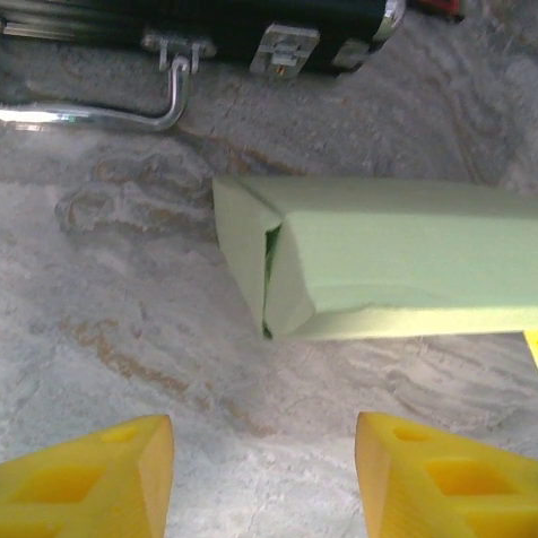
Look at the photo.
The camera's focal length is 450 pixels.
> Looking from the black case @ (171, 17) in the image, is the box @ (432, 266) up or down?
down
> Is the gripper located left or right of the box @ (432, 266) in the camera view?
left
> in the image, relative to the box @ (432, 266), is the black case @ (171, 17) left or right?
left
> Depth check: is the box @ (432, 266) closer to or farther from the camera than the black case @ (171, 17) is? Answer closer or farther.
closer
